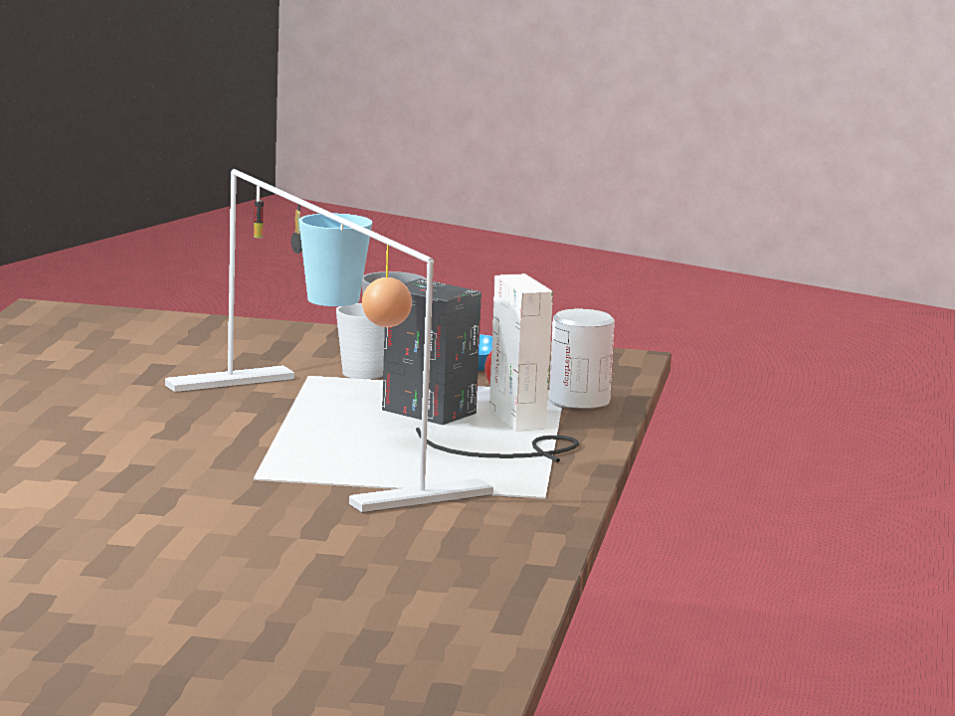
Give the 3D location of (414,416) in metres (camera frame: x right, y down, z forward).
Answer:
(-0.075, 0.069, 3.208)

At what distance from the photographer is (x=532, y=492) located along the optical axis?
2.951 m

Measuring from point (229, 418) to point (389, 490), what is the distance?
0.351 m

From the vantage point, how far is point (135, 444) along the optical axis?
120.91 inches

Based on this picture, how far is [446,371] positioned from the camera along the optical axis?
3.170 metres

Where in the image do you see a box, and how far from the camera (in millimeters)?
(445, 355), 3163 millimeters

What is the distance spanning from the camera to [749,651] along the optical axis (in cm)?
430.2

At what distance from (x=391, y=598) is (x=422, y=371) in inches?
23.95

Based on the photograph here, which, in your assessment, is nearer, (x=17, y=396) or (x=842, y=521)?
(x=17, y=396)

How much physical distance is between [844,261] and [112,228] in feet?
6.122

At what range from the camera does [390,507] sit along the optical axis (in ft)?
9.447

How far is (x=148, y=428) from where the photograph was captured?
10.280 ft

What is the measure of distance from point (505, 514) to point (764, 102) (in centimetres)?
399.6

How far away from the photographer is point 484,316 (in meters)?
6.326

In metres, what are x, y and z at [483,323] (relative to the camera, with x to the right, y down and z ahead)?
(0.015, -0.079, 6.262)

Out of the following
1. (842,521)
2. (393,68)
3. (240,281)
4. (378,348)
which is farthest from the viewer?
(393,68)

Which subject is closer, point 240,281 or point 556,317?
point 556,317

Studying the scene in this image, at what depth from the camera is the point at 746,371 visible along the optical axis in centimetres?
594.9
